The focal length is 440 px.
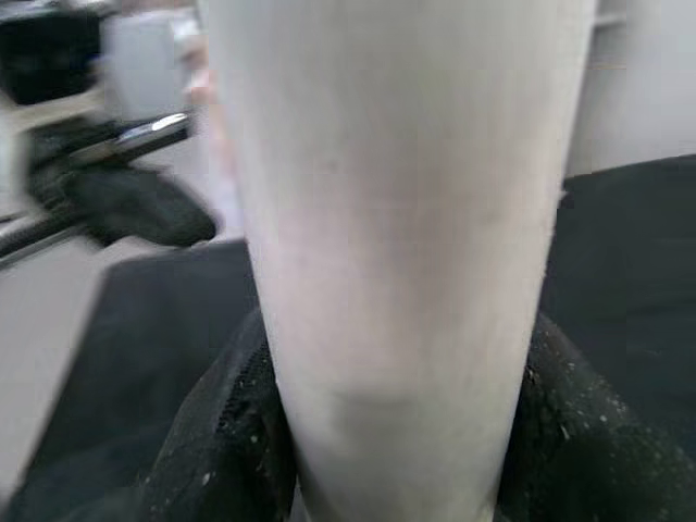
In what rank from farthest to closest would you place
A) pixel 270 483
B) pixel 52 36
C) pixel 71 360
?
pixel 71 360, pixel 52 36, pixel 270 483

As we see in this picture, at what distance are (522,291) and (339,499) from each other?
4.0cm

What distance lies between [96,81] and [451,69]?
213 mm

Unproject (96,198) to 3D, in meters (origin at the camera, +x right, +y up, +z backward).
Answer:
(-0.110, 0.025, -0.193)

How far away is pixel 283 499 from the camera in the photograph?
2.49 inches

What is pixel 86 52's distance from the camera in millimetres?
196

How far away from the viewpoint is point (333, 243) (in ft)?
0.16

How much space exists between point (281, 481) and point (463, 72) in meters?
0.06

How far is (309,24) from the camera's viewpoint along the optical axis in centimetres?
4.1

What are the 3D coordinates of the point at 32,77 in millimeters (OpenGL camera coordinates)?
(-131, 74, -183)

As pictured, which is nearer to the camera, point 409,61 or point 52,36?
point 409,61

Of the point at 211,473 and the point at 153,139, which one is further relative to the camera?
the point at 153,139

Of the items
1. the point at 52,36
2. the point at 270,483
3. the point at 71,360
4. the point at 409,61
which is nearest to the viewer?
the point at 409,61

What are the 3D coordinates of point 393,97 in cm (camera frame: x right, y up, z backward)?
(0.4, 1.5, -4.2)

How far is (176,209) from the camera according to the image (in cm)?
18.2

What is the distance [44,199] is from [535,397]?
21.4cm

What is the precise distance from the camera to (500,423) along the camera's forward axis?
0.198 feet

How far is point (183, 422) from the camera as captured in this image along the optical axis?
61 millimetres

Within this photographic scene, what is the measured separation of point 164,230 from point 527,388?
0.504 feet

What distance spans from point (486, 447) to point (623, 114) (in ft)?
3.28

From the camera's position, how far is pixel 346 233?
0.05m

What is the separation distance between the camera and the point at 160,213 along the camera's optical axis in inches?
7.08

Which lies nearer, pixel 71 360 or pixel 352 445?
pixel 352 445
